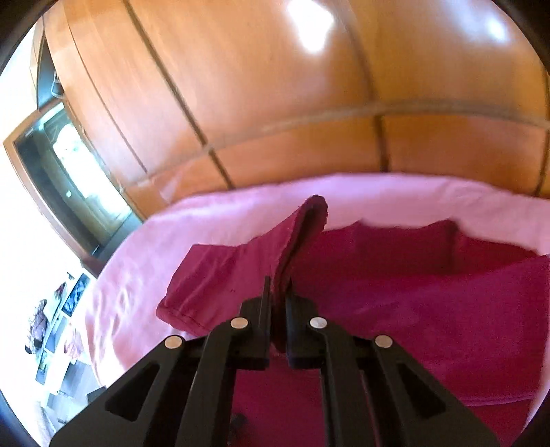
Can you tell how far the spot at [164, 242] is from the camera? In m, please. 0.478 m
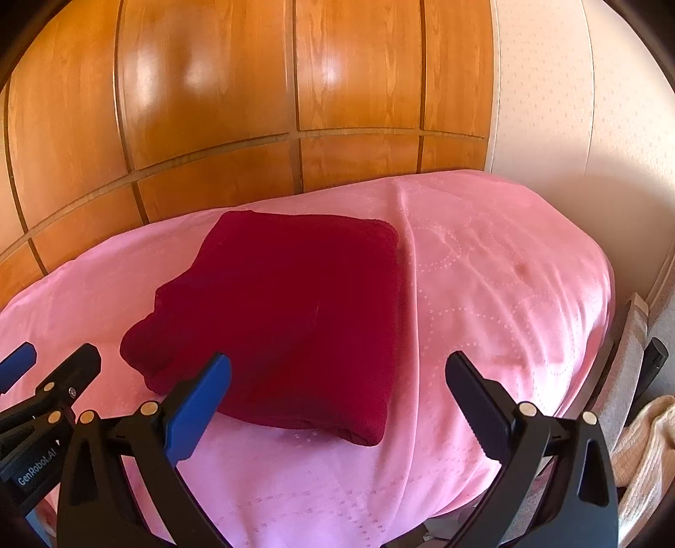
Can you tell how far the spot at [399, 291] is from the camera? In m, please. 0.283 m
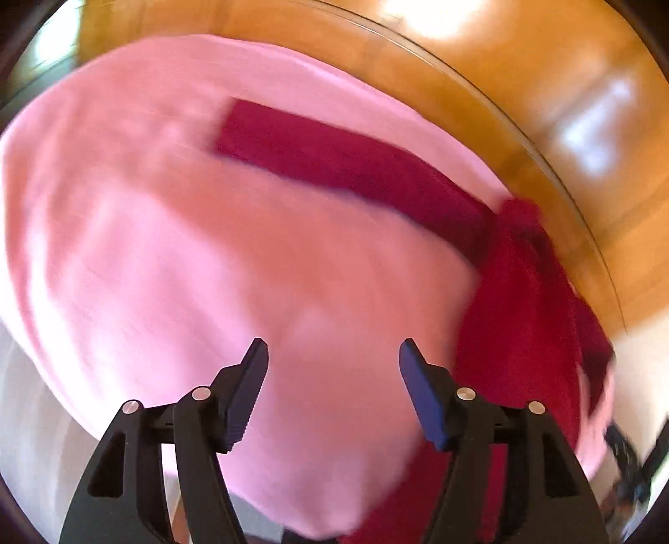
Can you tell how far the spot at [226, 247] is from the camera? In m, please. 0.154 m
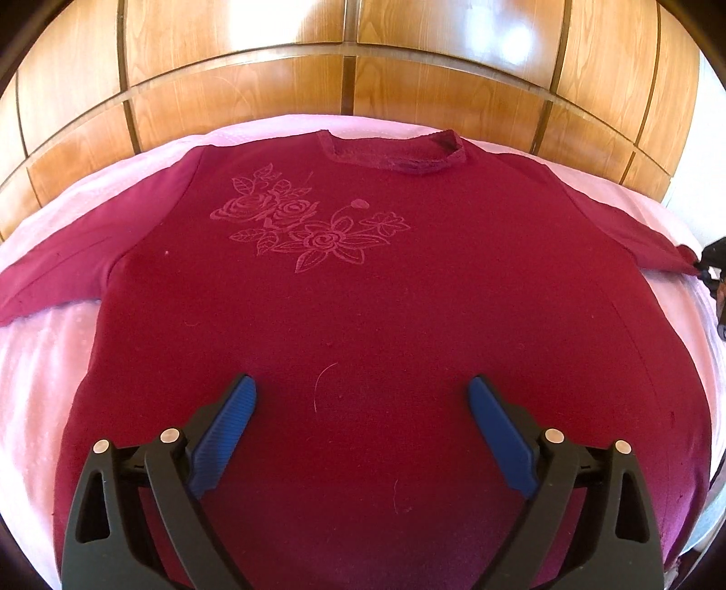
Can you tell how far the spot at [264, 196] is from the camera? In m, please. 0.181 m
